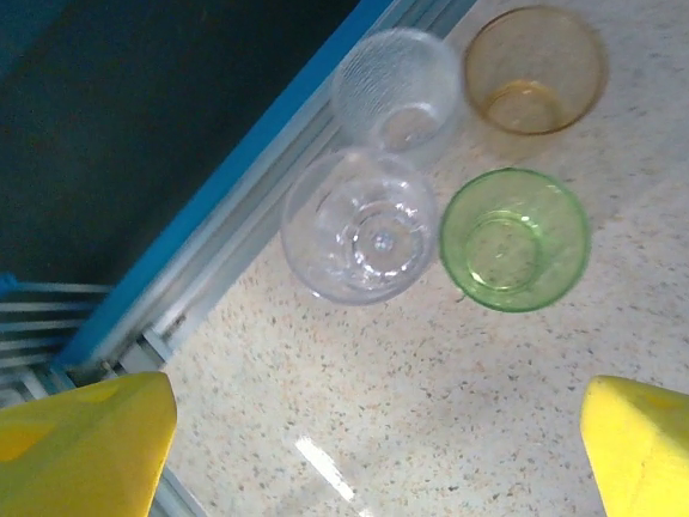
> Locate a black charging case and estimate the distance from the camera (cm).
I don't see any black charging case in this image.
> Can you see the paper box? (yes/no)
no
> Locate the amber cup and estimate the distance from the camera (cm).
(535, 70), 32.2 cm
> At which pixel can you see a green cup, and how far away, in cm?
(514, 238), 30.7 cm
